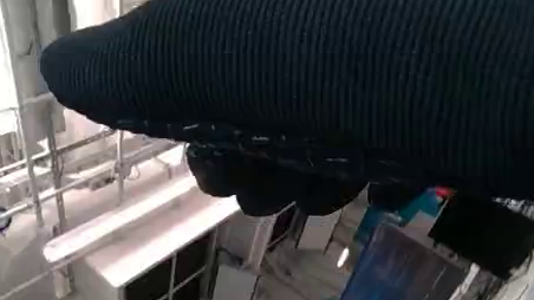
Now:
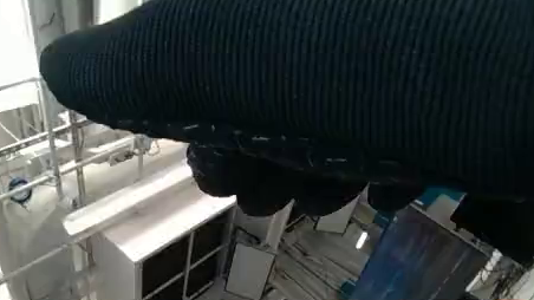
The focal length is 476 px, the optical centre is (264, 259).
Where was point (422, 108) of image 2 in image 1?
on the gripper
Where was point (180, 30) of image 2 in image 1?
on the gripper
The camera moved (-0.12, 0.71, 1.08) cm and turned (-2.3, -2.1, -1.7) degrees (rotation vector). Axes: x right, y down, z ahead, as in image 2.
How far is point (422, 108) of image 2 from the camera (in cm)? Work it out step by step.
Match in image 1: it moves with the camera, so can't triangulate
Depth by eye ≈ 5.9 cm
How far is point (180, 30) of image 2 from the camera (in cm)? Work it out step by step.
Match in image 1: it moves with the camera, so can't triangulate
Depth by eye ≈ 7.0 cm
